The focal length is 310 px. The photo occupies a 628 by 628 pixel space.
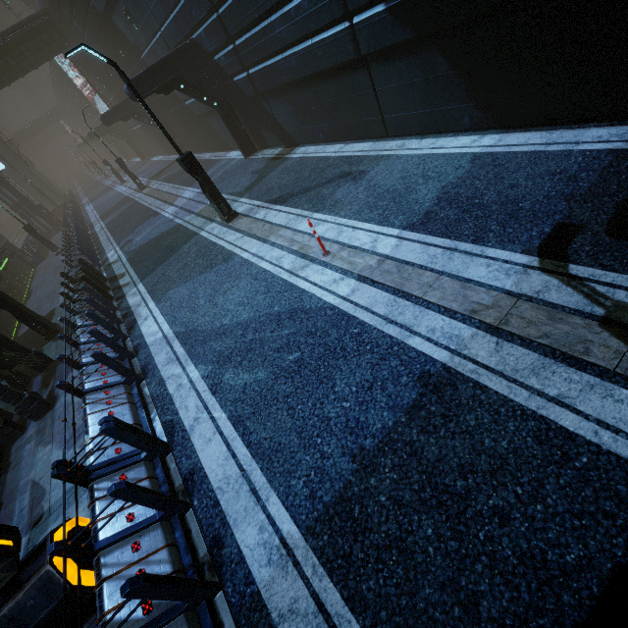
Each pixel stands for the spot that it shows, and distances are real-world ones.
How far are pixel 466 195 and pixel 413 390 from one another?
174 inches

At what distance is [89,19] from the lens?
19766 mm

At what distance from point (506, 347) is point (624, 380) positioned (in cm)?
112

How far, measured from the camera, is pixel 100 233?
21.0 metres

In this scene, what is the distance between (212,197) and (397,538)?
10.7 meters

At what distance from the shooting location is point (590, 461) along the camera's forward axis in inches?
119

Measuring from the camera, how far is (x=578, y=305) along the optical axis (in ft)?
13.2

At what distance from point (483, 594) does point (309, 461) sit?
2.21 m

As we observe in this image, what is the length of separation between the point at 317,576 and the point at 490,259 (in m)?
4.97

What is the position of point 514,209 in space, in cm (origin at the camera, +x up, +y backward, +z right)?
(185, -557, 356)

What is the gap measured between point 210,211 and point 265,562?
1258 centimetres

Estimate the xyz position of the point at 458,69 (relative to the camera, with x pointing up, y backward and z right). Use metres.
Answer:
(5.52, -7.09, 3.27)

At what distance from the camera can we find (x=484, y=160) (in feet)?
22.7

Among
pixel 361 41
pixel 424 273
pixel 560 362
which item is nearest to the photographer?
pixel 560 362

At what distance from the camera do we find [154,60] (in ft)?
57.1

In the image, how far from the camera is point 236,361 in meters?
6.29

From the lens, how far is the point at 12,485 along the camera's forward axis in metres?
7.02

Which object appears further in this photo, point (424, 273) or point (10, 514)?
point (10, 514)

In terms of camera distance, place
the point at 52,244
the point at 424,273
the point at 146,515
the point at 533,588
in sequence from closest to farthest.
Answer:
the point at 533,588
the point at 146,515
the point at 424,273
the point at 52,244

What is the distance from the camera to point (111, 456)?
525 centimetres

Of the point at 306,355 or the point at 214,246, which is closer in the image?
the point at 306,355

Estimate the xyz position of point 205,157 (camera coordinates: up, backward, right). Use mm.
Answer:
(10740, -21547, -7440)

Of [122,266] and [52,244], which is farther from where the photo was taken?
[52,244]
